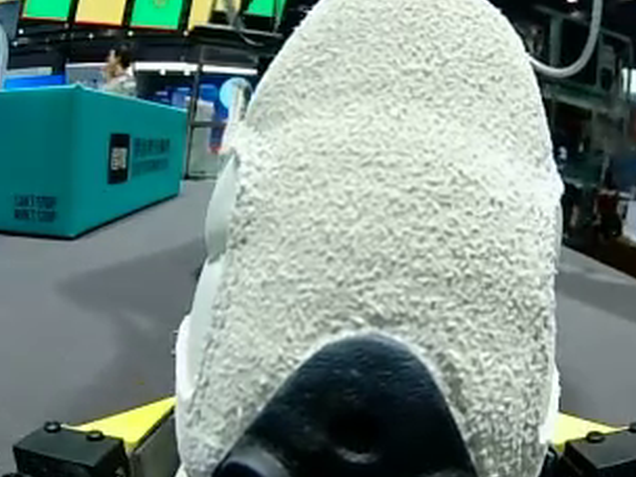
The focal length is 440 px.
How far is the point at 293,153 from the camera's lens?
0.070 m

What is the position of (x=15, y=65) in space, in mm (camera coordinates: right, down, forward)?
(-4324, -2418, 4832)

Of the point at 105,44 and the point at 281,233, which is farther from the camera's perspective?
the point at 105,44

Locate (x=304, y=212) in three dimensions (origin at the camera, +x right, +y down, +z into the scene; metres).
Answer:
(-0.002, -0.004, 0.066)

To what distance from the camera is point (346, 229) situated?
0.064 metres

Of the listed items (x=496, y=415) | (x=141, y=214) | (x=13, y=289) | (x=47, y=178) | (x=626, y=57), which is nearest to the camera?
(x=496, y=415)

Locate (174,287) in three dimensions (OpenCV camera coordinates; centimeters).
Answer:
(-9.5, 3.2, 28.1)

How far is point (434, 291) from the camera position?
6.1 cm

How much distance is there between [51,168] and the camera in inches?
13.90

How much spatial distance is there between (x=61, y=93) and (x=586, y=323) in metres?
0.474

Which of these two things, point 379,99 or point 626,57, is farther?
point 626,57

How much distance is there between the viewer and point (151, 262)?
1.092 feet

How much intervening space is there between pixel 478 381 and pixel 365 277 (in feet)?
0.073

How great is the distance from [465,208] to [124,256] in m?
0.330

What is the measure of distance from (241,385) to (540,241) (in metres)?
0.051

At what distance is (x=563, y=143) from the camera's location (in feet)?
8.241

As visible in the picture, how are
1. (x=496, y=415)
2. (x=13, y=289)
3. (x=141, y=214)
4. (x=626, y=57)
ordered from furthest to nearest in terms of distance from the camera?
1. (x=626, y=57)
2. (x=141, y=214)
3. (x=13, y=289)
4. (x=496, y=415)

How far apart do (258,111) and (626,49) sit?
3.308 metres

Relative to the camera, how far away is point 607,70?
2334 millimetres

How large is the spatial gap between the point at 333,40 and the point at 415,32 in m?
0.015

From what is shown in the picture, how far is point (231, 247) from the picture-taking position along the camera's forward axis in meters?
0.070

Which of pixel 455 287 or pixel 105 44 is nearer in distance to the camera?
pixel 455 287

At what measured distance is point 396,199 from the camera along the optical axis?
6.4 centimetres
